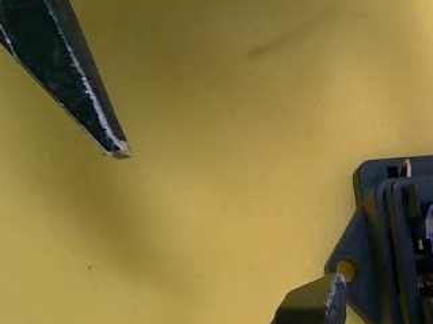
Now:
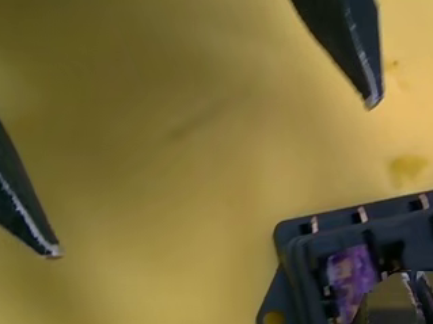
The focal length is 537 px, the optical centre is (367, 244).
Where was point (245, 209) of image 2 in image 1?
[324, 145]
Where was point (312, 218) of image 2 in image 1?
[405, 161]
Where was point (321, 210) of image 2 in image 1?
[413, 154]
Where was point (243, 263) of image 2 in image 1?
[317, 205]
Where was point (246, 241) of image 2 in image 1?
[322, 181]
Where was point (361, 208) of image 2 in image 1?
out of view
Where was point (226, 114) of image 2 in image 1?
[312, 34]
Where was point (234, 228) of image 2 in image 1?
[310, 165]
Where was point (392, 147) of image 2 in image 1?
out of view
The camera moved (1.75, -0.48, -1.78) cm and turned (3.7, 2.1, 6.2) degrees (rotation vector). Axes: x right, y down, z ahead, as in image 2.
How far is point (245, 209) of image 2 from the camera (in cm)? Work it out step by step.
Match in image 1: (324, 145)
Lens distortion: small
With the camera's turn undone = (324, 145) rotated by (-3.7, -2.1, -6.2) degrees = (296, 186)
Parallax in x = 296 - 245 = 51 px
Pixels from centre = 296 - 367 = -71 px
Depth = (focal length * move right - pixels from centre * move ahead) / parallax = (537 * 1.75 - (-71) * (-1.78)) / 51 = (939.75 - 126.38) / 51 = 813.37 / 51 = 15.9 cm
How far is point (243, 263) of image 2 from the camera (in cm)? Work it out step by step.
Match in image 1: (317, 205)
Lens distortion: small
With the camera's turn undone = (317, 205) rotated by (-3.7, -2.1, -6.2) degrees = (295, 246)
Parallax in x = 295 - 243 = 52 px
Pixels from centre = 295 - 367 = -72 px
Depth = (focal length * move right - pixels from centre * move ahead) / parallax = (537 * 1.75 - (-72) * (-1.78)) / 52 = (939.75 - 128.16) / 52 = 811.59 / 52 = 15.6 cm
